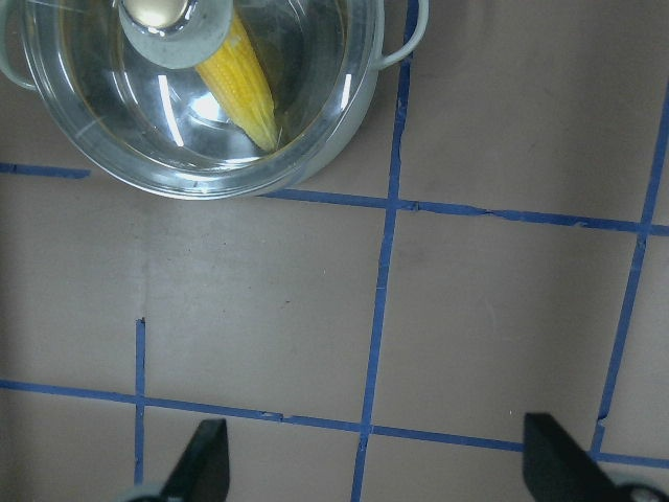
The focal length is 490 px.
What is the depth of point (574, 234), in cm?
46.0
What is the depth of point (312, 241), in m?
0.480
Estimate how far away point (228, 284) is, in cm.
49.5
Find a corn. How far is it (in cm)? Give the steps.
Position in the image: (233, 75)
Opposite edges: (215, 98), (265, 76)
Apparent size = sqrt((265 - 215)^2 + (98 - 76)^2) = 55 px
Real size ≈ 4.2 cm
Depth = focal length * real size / apparent size = 490 * 4.2 / 55 = 37.4 cm
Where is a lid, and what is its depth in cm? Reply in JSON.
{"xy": [189, 115], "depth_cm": 41.7}
